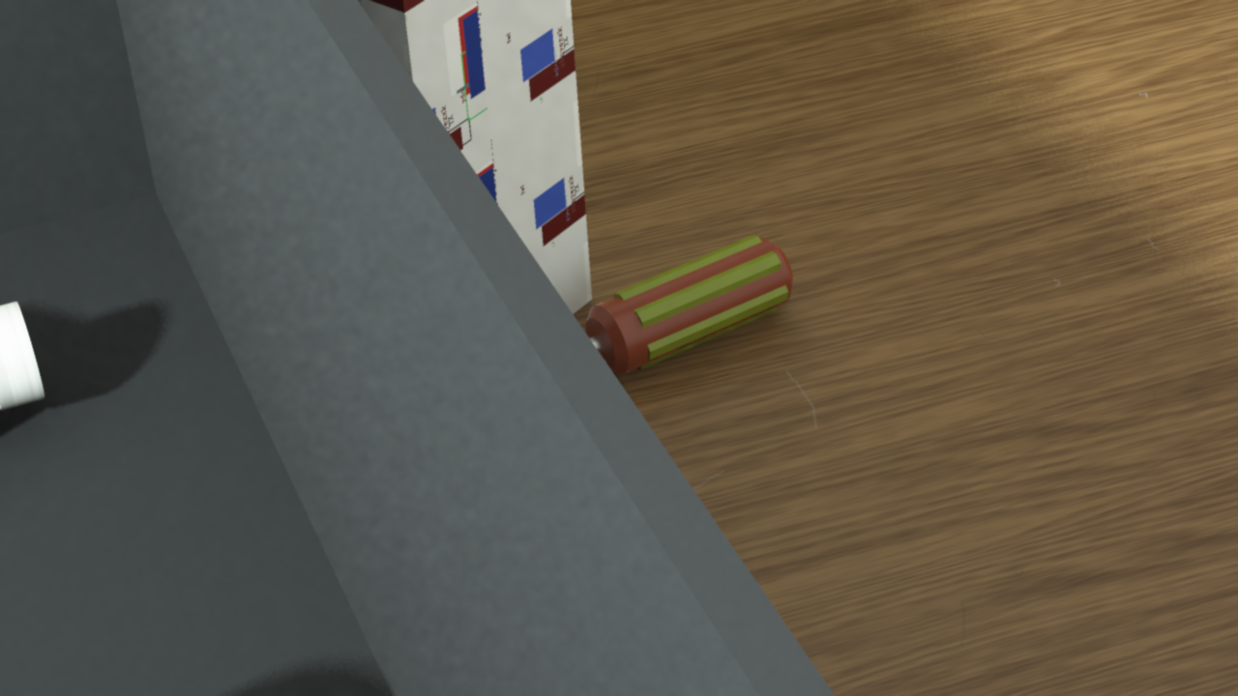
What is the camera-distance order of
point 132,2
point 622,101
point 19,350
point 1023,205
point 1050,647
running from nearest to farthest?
point 1050,647
point 19,350
point 132,2
point 1023,205
point 622,101

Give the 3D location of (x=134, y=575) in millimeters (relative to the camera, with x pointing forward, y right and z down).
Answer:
(651, -135, 64)

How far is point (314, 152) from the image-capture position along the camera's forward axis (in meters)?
0.498

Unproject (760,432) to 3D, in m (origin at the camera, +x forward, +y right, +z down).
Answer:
(0.691, 0.042, 0.025)

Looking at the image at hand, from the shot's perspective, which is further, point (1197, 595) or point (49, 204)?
point (49, 204)

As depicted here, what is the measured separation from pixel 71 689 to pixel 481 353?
10.34 inches

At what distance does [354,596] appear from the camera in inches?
24.58

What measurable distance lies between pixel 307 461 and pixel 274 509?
0.124 feet

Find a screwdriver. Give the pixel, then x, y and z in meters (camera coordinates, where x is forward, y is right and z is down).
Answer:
(690,304), at (0.710, 0.022, -0.013)

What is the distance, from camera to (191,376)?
72.2cm

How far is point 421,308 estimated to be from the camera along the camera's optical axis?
0.439 m

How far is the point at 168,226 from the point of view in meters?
0.789

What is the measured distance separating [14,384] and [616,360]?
17.8 centimetres

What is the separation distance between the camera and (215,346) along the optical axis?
73.4cm

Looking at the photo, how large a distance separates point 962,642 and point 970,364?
0.120 m

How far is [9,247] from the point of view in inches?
30.87

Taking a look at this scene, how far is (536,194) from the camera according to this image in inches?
27.64
